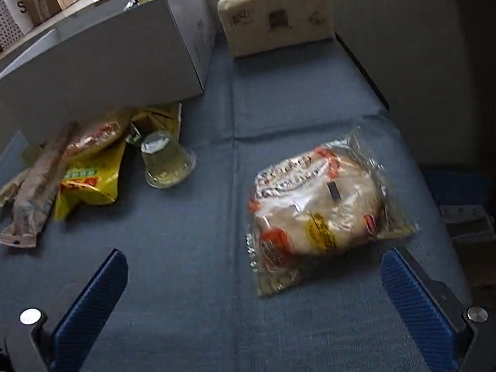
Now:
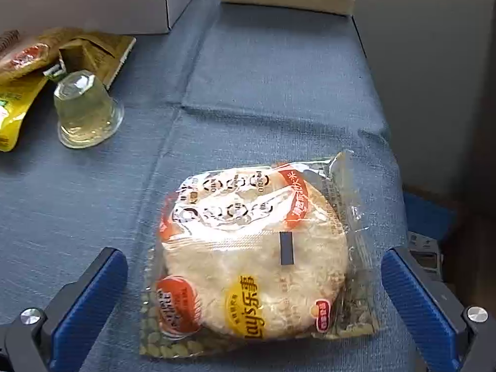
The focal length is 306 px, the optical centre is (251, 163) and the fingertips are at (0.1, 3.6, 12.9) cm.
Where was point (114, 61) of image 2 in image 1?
[174, 121]
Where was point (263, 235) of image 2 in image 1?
[317, 188]
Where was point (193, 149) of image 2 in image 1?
[254, 162]
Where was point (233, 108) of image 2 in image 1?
[272, 129]
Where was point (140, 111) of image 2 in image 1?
[207, 150]
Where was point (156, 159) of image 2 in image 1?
[231, 176]
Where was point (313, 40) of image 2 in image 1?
[312, 65]
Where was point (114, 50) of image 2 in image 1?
[170, 114]
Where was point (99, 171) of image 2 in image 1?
[191, 195]
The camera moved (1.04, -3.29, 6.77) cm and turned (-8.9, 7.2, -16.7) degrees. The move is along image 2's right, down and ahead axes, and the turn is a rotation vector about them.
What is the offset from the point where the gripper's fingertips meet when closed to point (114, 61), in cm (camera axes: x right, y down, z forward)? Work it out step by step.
Same point in image 1: (174, 121)
Lens distortion: too large to triangulate
Estimated depth: about 18.5 cm
Right of the camera: about -9.3 cm
Down from the camera: about -6.9 cm
Offset = (right, down, depth) - fingertips = (-9.3, -6.9, 18.5) - (0.1, 3.6, 12.9) = (-9.4, -10.5, 5.6) cm
If I closed now, would that point be between the fingertips? no
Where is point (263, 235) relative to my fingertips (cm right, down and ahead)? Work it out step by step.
Same point in image 1: (317, 188)
Lens distortion: small
Corrected for the turn = (317, 188) rotated by (8.9, -7.2, 16.7) degrees = (275, 153)
Parallax in y = 153 - 235 = -82 px
Pixels from centre = 153 - 163 = -10 px
Depth = (focal length * move down - pixels from centre * move ahead) / parallax = (306 * (-3.29) - (-10) * 6.77) / (-82) = (-1006.74 - (-67.7)) / (-82) = -939.04 / (-82) = 11.5 cm
Right of the camera = (x - centre x) * depth / focal length = (263 - 251) * 11.5 / 306 = 0.5 cm
Down from the camera = (y - centre y) * depth / focal length = (235 - 163) * 11.5 / 306 = 2.7 cm
Offset = (right, down, depth) - fingertips = (0.5, 2.7, 11.5) - (0.1, 3.6, 12.9) = (0.4, -0.9, -1.4) cm
If I closed now, would that point be between the fingertips? maybe
